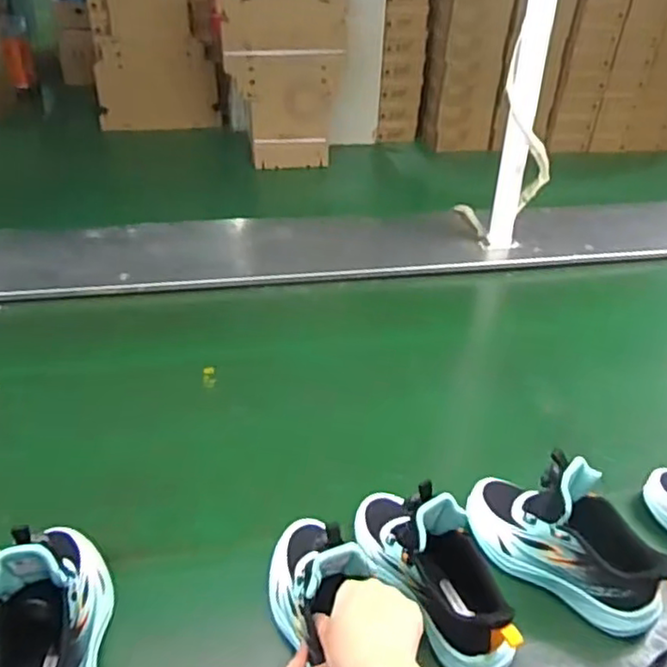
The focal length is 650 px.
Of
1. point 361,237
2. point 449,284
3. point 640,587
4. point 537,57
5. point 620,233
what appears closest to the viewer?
point 640,587

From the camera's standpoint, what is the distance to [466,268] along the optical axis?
1.242 meters

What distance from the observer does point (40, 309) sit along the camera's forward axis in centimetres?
104.1

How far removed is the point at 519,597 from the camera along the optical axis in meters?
0.713

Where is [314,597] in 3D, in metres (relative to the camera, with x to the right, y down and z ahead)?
(-0.016, 0.226, 0.558)

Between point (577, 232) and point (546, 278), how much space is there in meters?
0.313

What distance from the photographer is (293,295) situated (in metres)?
1.124

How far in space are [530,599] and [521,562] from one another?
7.8 cm

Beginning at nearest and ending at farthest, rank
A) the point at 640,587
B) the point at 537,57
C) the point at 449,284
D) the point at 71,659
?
the point at 71,659, the point at 640,587, the point at 537,57, the point at 449,284

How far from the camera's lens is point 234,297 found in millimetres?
1104

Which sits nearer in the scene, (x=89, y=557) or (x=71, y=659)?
(x=71, y=659)

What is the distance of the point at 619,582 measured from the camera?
2.022 feet

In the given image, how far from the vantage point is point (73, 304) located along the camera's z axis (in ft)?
3.467

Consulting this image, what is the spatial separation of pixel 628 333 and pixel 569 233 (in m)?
0.378

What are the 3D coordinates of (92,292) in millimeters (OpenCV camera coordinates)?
(-386, -66, 1073)

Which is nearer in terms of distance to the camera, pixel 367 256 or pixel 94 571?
pixel 94 571

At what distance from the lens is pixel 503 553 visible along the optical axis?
2.222 feet

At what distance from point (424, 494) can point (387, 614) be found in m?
0.126

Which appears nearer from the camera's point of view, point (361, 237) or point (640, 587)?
point (640, 587)

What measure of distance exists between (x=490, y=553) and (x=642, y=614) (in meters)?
0.152

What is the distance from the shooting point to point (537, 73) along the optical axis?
41.99 inches

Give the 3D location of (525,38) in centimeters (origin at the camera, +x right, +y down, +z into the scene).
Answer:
(30.7, -47.0, 103.7)

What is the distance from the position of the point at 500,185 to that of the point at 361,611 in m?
0.874
